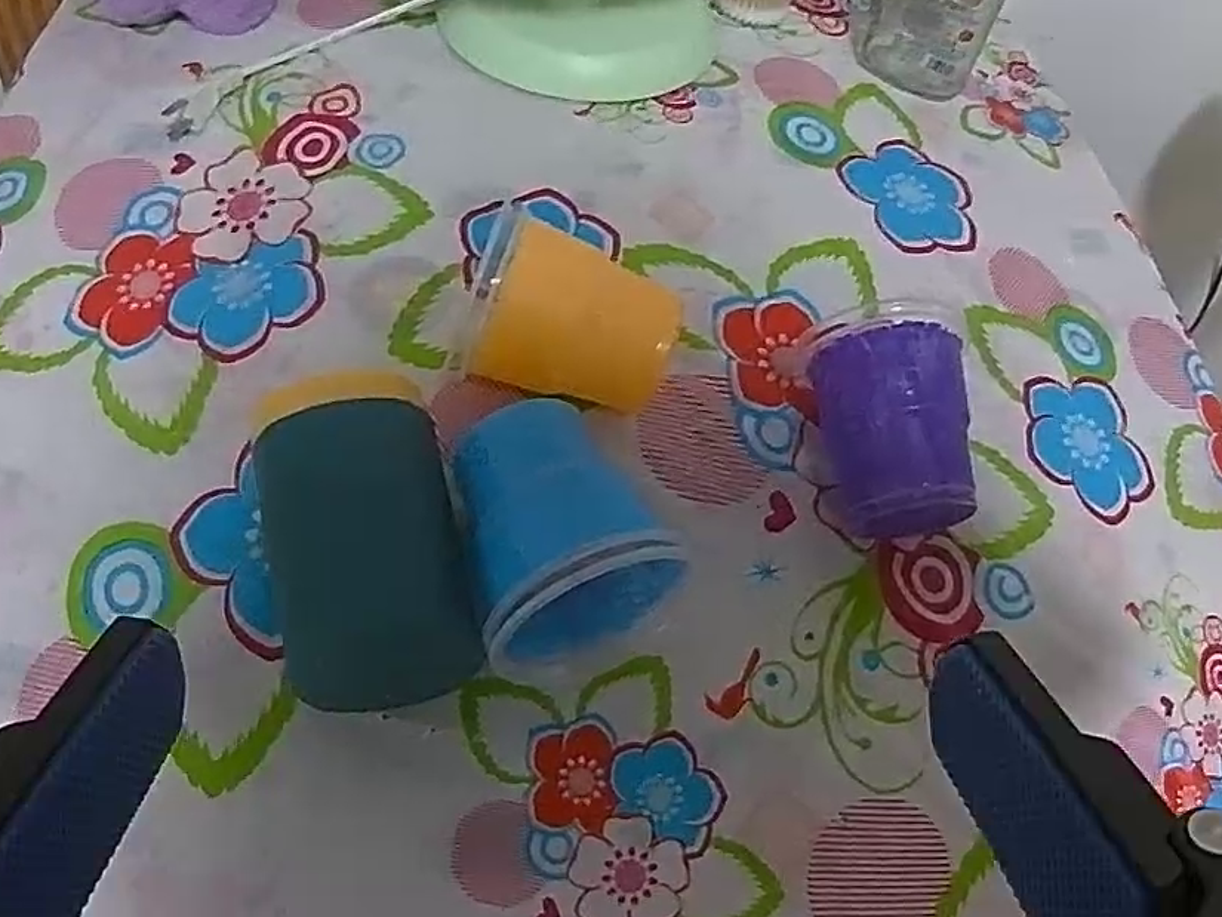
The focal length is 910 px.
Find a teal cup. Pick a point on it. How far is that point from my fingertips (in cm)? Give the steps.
Where the fingertips would meet: pixel (549, 600), depth ~ 13.1 cm
Teal cup: pixel (360, 554), depth ~ 28.0 cm
Ahead = object depth - fingertip depth = 28.0 - 13.1 = 14.9 cm
Right of the fingertips ~ -6.0 cm
Down from the fingertips ~ 2.6 cm
Total distance = sqrt(ahead**2 + right**2 + down**2) = sqrt(14.9**2 + (-6.0)**2 + 2.6**2) = 16.3 cm
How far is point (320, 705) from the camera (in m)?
0.275
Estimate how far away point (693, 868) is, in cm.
27.7
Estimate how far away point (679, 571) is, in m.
0.306
